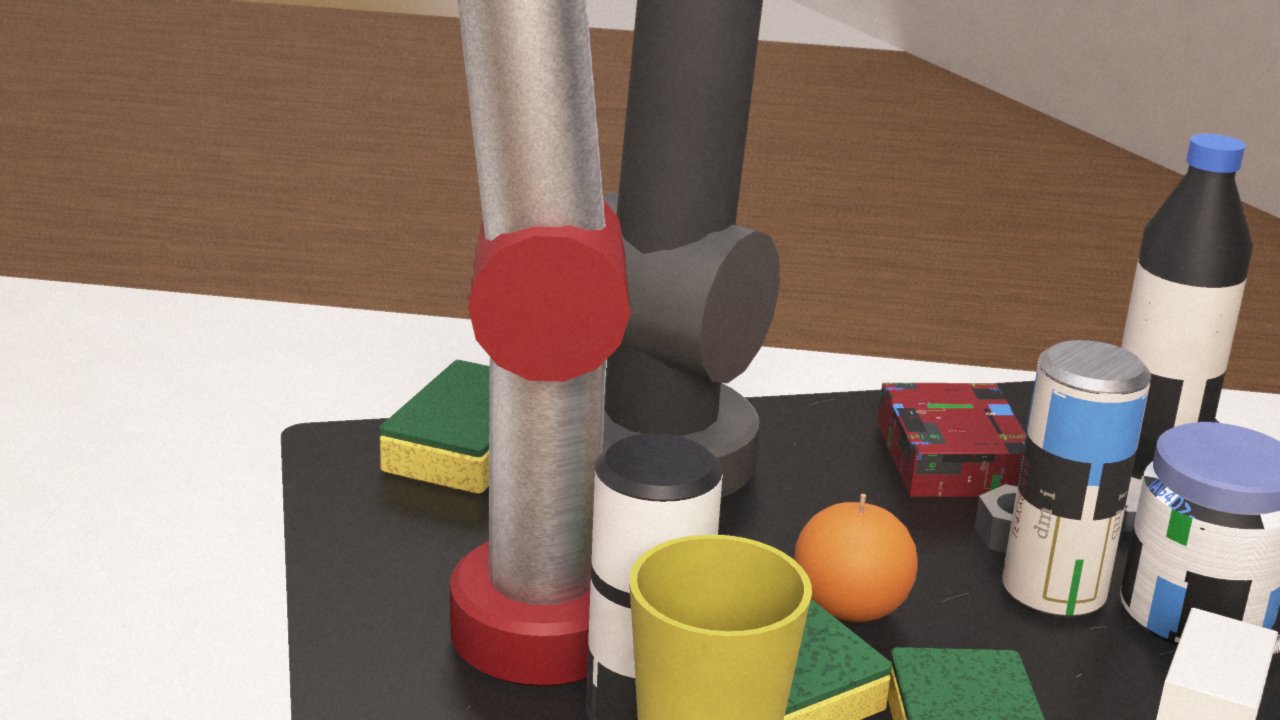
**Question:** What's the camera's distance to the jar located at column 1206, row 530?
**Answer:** 77.3 cm

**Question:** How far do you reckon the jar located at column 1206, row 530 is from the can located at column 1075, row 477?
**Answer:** 6.4 cm

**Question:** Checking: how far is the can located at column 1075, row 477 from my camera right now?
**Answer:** 78.8 cm

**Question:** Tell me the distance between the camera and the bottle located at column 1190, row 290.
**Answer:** 93.6 cm

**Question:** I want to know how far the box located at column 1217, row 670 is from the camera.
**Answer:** 71.2 cm

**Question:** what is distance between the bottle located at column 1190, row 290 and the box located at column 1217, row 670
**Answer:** 29.1 cm

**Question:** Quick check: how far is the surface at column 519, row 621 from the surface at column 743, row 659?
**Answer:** 16.0 cm

